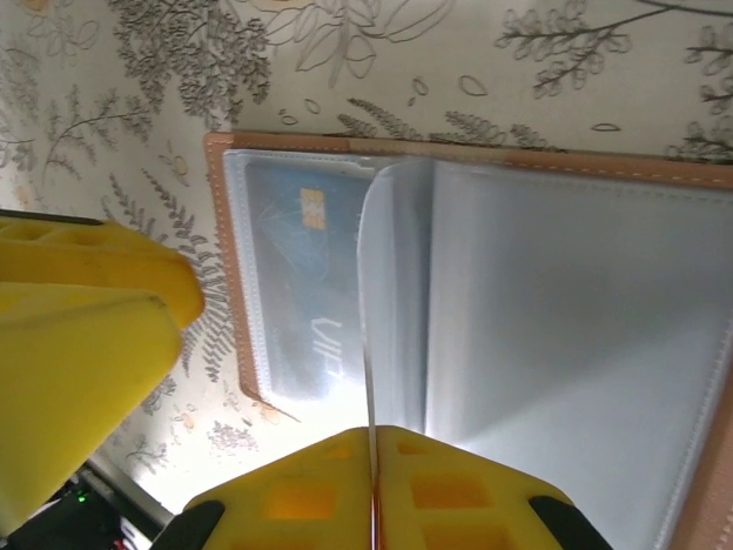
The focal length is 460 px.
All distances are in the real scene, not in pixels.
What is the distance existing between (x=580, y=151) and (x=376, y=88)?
0.052 metres

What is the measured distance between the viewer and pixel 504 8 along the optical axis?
0.092 m

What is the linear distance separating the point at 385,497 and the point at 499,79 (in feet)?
0.276

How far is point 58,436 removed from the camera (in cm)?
7.5

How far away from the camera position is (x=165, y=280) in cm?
10.9

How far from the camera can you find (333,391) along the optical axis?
0.150 m

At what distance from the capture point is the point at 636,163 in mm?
87

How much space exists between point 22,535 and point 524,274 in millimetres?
429

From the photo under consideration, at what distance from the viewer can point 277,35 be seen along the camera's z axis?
127 mm

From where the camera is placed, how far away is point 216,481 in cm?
25.3

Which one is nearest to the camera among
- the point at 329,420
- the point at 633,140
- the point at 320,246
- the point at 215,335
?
the point at 633,140

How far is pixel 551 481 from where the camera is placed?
0.366ft

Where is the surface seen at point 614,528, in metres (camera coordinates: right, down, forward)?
(0.058, 0.059, 0.106)

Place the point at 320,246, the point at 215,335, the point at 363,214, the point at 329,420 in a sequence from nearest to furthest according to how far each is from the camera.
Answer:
the point at 363,214
the point at 320,246
the point at 329,420
the point at 215,335

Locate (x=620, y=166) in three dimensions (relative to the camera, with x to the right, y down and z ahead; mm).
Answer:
(50, -21, 89)

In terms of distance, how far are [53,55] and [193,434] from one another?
0.196 metres

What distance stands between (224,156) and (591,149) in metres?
0.105

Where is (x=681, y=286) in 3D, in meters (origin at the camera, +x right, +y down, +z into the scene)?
(0.063, 0.002, 0.090)

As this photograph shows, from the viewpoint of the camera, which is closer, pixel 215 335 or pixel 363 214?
pixel 363 214

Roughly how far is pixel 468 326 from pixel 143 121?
0.488 ft

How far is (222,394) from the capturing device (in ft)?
0.706

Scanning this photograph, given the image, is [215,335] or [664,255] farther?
[215,335]
